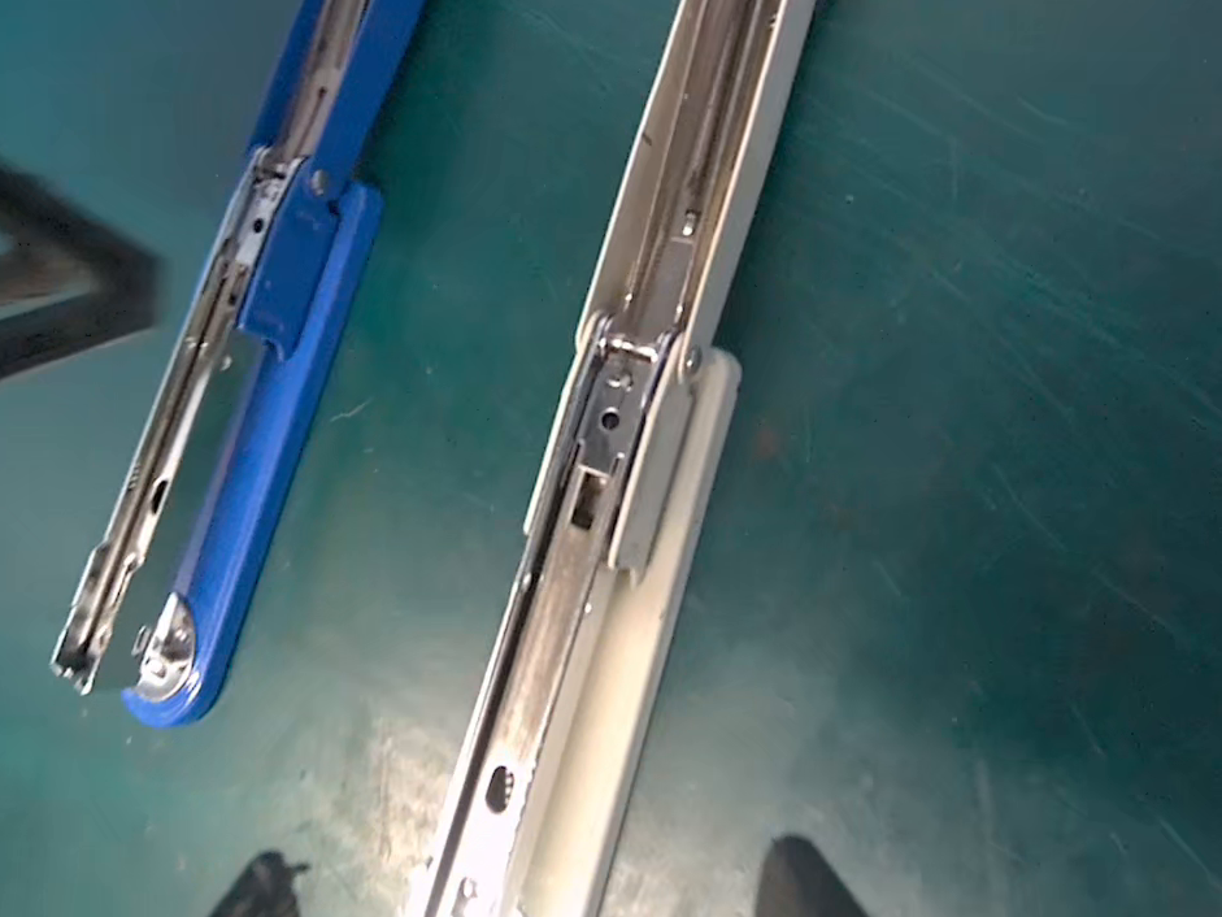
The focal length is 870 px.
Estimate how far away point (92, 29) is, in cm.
31.8
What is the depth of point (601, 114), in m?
0.22
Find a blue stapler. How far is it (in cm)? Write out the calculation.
Position in the image: (292, 243)
Endpoints: (245, 169), (378, 217)
Apparent span = sqrt((378 - 245)^2 + (217 - 169)^2) = 141 px
Physical span ≈ 3.6 cm
Distance = focal length * physical span / apparent span = 870 * 3.6 / 141 = 22.2 cm
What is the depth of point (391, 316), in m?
0.23
